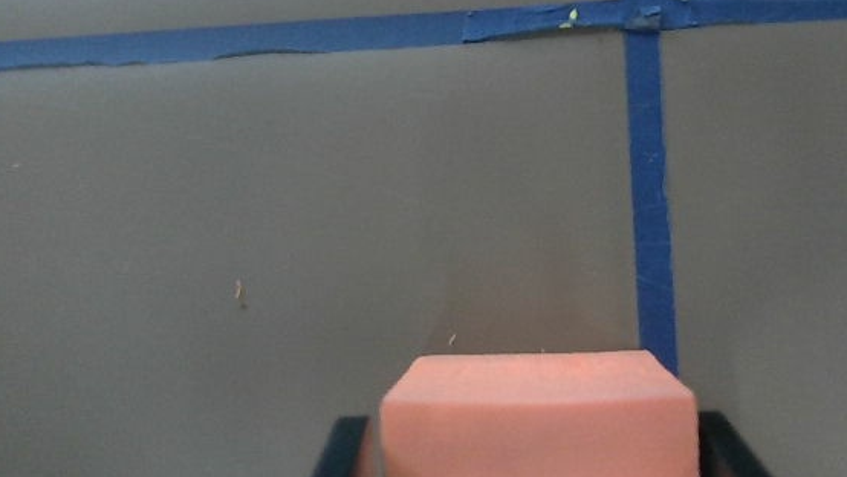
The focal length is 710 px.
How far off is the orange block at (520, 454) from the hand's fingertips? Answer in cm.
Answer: I estimate 2.4 centimeters.
